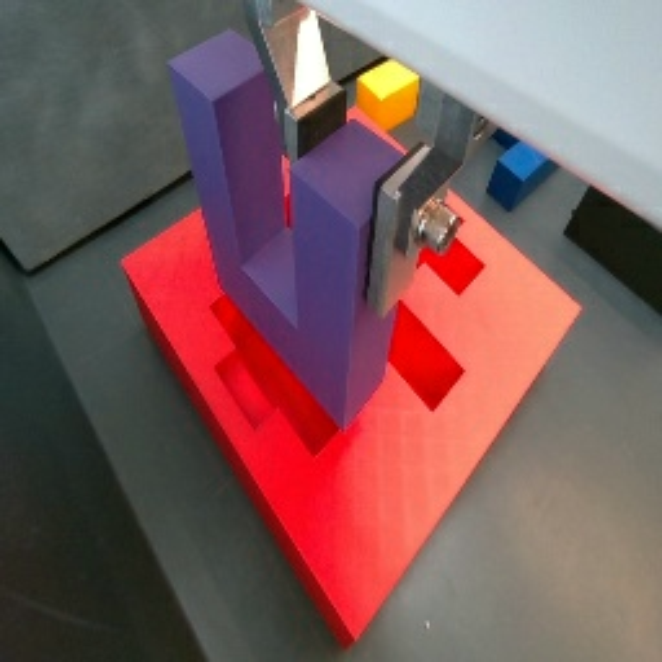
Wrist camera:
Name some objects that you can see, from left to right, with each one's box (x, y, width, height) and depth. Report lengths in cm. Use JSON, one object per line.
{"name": "red board with slots", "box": [124, 197, 455, 447], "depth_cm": 21.3}
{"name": "yellow cube", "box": [357, 59, 62, 70], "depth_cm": 41.8}
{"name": "blue block", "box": [486, 142, 70, 70], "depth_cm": 38.7}
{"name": "blue block", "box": [491, 129, 29, 21], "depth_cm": 45.1}
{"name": "black block", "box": [566, 189, 96, 124], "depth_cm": 35.9}

